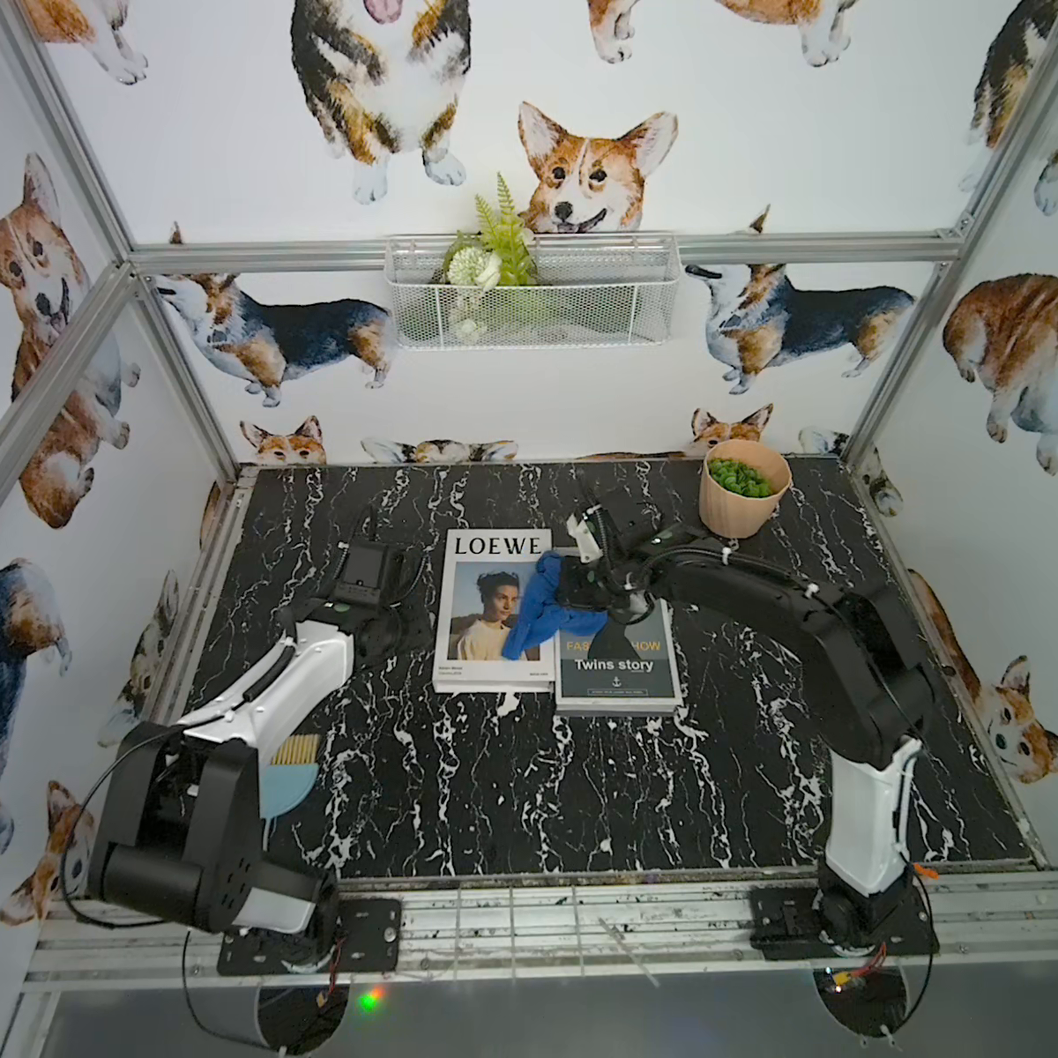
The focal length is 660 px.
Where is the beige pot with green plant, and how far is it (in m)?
(743, 483), 1.053 m
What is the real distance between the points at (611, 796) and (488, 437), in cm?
67.1
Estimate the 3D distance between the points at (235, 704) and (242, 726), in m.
0.024
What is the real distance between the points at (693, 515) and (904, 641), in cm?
62.8
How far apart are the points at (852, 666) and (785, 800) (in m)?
0.422
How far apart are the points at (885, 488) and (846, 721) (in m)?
0.822
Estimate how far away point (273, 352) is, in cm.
107.9
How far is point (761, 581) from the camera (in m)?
0.615
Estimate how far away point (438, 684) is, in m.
0.943
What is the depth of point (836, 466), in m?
1.243
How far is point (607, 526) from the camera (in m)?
0.774
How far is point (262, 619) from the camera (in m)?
1.034
